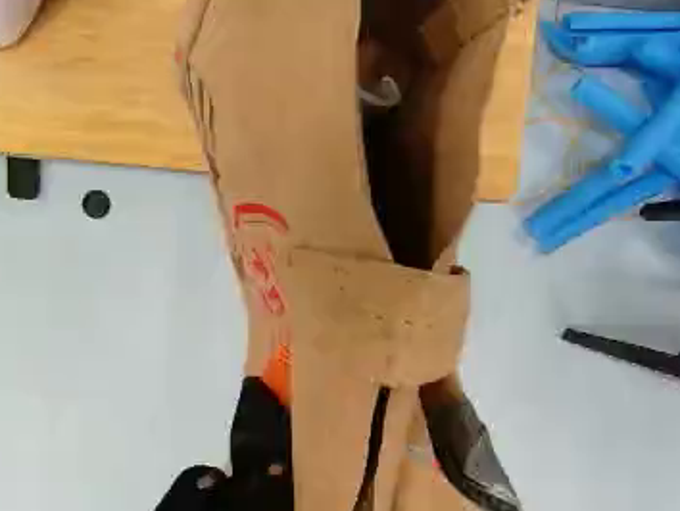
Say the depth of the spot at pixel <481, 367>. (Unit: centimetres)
123.2 centimetres

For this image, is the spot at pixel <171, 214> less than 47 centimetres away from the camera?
no

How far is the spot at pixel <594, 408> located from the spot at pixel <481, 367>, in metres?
0.334 metres

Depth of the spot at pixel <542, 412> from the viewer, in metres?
1.242 metres

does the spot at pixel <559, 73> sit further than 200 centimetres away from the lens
no

